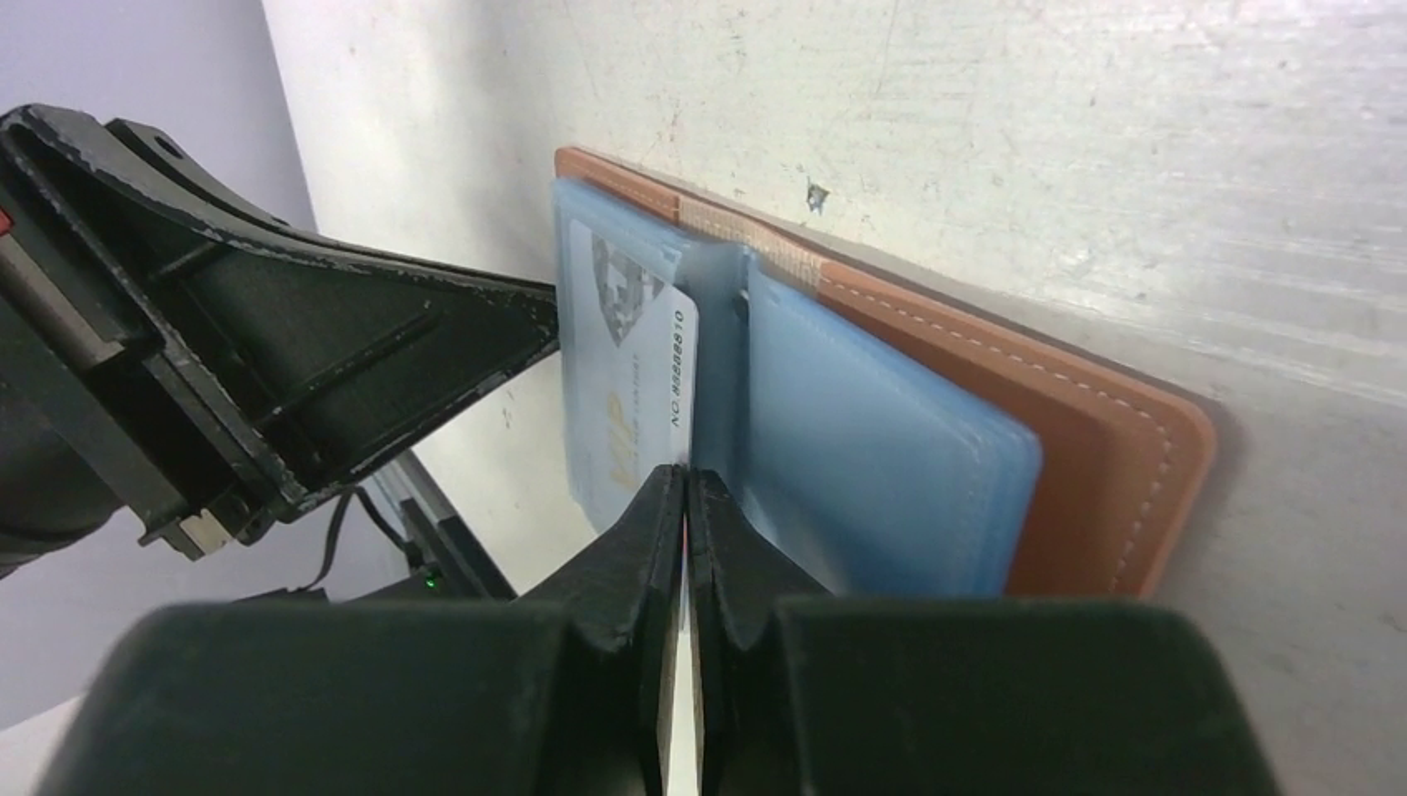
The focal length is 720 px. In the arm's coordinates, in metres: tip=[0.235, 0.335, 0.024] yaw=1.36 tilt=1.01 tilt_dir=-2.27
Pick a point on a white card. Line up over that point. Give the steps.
White card: at (632, 315)
Spot straight below the gripper: (747, 459)
Gap right in the image ≈ -0.021 m
Gap up in the image ≈ 0.030 m
Image right, in the arm's axes = (cos(yaw), sin(yaw)) = (cos(1.36), sin(1.36)) = (0.209, 0.978)
Image up, in the arm's axes = (-sin(yaw), cos(yaw)) = (-0.978, 0.209)
Move = gap right × image right + gap up × image up = -0.021 × (0.209, 0.978) + 0.030 × (-0.978, 0.209) = (-0.034, -0.014) m
New position = tip + move = (0.235, 0.335) + (-0.034, -0.014) = (0.201, 0.321) m
Distance to move = √((-0.034)² + (-0.014)²) = 0.037 m
Lined up already (within 0.02 m)? 0.037 ≥ 0.02, so no
